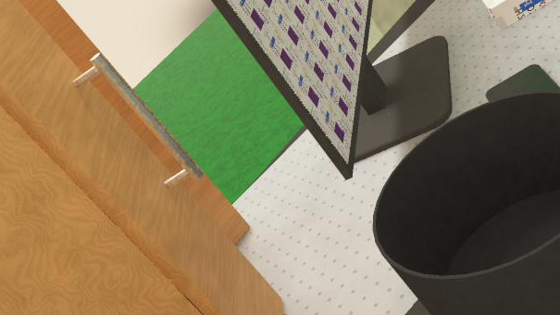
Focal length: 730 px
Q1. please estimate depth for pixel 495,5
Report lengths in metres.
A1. Roughly 0.941 m.

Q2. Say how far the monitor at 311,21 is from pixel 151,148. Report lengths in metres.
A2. Roughly 0.243 m.

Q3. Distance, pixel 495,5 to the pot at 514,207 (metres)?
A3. Roughly 0.355 m.

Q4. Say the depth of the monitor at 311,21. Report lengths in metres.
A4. Roughly 0.827 m.

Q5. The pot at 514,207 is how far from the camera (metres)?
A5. Roughly 0.690 m.

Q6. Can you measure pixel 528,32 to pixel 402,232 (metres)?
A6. Roughly 0.409 m.

